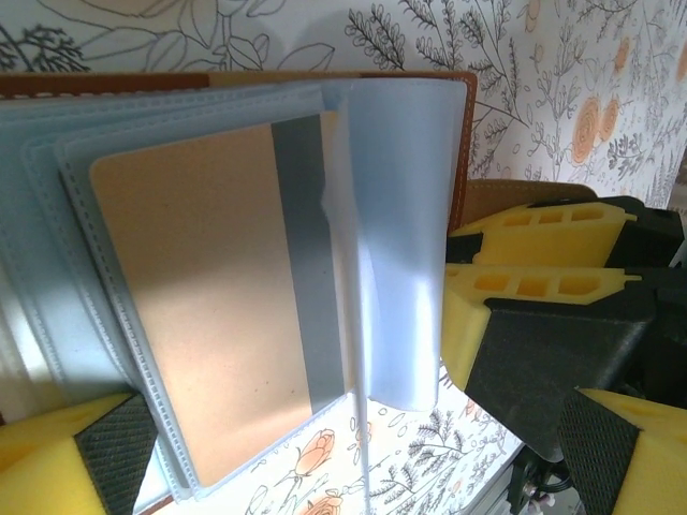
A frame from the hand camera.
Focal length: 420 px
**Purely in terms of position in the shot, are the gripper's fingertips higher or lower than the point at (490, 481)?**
Higher.

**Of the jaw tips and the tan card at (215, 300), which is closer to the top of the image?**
The tan card at (215, 300).

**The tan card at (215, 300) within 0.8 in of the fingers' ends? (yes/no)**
No.

